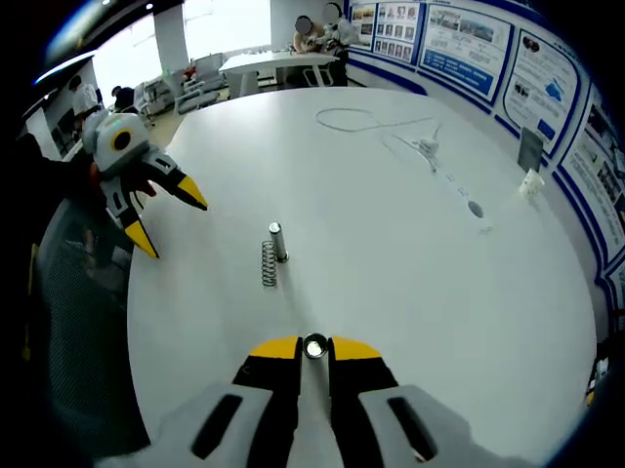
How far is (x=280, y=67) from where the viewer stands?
203.5 centimetres

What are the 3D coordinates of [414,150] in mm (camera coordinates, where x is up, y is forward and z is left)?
(195, 387, -216)

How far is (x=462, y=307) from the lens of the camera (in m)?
0.202

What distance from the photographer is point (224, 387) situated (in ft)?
0.165

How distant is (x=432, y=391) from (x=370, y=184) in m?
0.301

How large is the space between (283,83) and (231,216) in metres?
2.743

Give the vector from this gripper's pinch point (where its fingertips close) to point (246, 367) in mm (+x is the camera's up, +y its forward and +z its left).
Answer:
(11, -59, 32)

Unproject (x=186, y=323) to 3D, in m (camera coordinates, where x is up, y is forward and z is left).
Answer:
(-0.095, 0.186, 0.147)

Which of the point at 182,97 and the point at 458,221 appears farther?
the point at 182,97

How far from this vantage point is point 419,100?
65.0 centimetres

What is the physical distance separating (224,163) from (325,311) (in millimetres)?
315

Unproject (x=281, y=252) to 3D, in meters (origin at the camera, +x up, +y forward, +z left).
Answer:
(-0.014, 0.219, 0.037)

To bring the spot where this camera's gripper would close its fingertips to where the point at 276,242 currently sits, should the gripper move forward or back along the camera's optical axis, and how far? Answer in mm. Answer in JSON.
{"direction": "forward", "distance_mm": 76}

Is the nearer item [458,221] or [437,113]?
[458,221]

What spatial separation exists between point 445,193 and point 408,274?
0.644ft

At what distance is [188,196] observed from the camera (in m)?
0.200

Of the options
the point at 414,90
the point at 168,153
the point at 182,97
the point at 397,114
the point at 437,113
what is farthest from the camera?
the point at 414,90

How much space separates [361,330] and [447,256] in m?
0.159

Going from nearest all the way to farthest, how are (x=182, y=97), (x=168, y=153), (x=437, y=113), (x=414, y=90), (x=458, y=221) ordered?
(x=458, y=221)
(x=168, y=153)
(x=437, y=113)
(x=182, y=97)
(x=414, y=90)

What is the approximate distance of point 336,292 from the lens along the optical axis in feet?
0.705

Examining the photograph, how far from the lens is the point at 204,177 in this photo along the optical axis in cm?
31.7

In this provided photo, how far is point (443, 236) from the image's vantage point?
261mm

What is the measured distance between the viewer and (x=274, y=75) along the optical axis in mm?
3098

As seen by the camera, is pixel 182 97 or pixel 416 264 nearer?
pixel 416 264

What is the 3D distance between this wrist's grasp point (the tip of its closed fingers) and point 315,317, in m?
0.077

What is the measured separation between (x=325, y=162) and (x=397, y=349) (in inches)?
11.95

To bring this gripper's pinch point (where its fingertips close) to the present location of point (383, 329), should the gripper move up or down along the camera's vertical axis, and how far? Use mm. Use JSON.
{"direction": "down", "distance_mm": 32}
